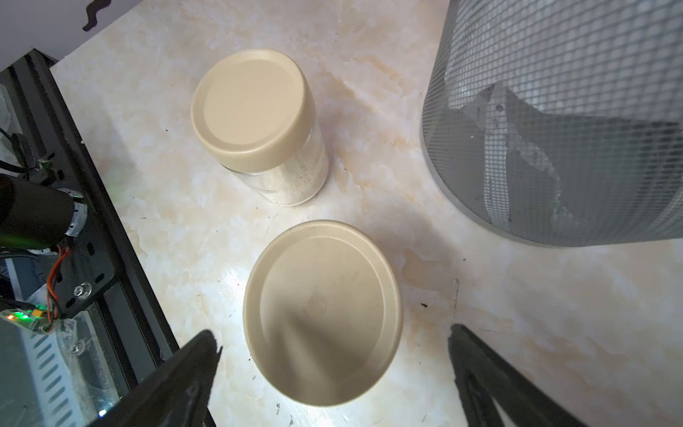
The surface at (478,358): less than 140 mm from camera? yes
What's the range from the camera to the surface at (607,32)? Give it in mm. 86
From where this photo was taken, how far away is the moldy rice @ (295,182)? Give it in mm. 199
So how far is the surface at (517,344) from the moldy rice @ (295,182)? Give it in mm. 225
